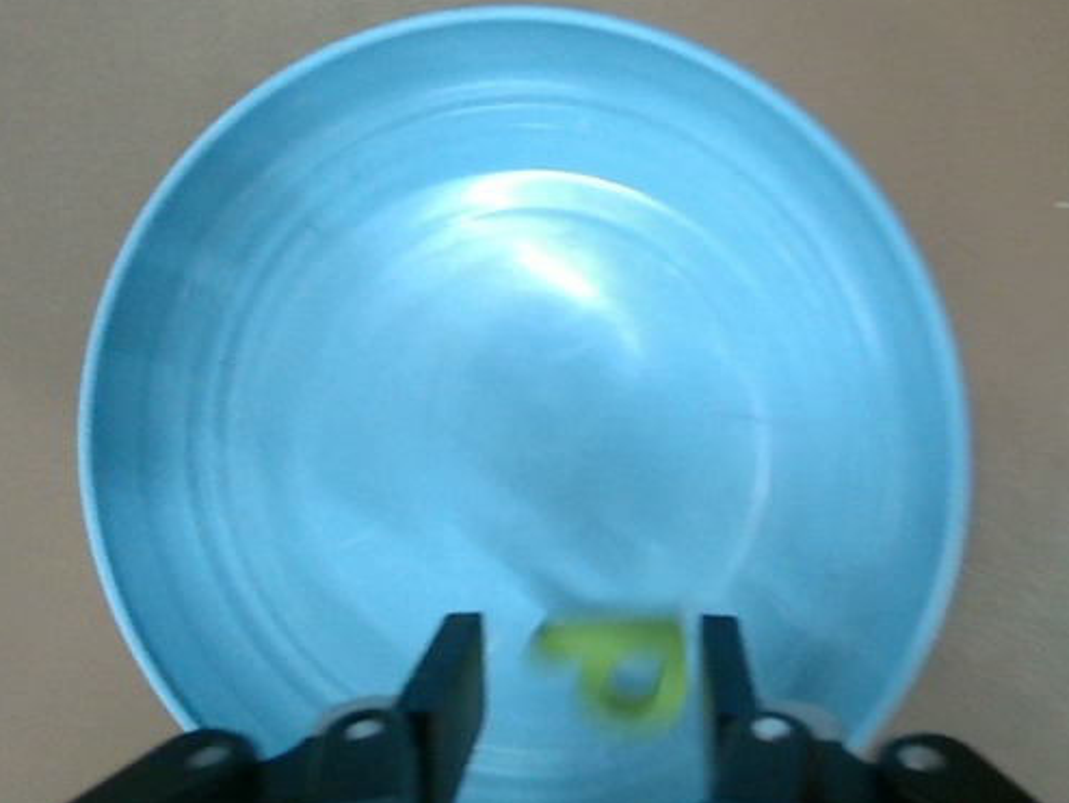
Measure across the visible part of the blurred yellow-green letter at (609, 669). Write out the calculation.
True size ≈ 2.8 cm
Endpoints: (609, 615), (609, 726)
Size in the image = 726 - 615 = 111 px
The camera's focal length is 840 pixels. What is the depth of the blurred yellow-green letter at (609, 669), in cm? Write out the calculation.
Distance from the camera = focal length · true size / size in the image = 840 · 2.8 / 111 = 21.2 cm
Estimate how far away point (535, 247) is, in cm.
20.2
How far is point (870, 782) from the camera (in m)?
0.111
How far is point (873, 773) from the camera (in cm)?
11.2
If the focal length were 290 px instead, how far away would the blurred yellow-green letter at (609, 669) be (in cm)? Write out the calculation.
Distance from the camera = focal length · true size / size in the image = 290 · 2.8 / 111 = 7.3 cm
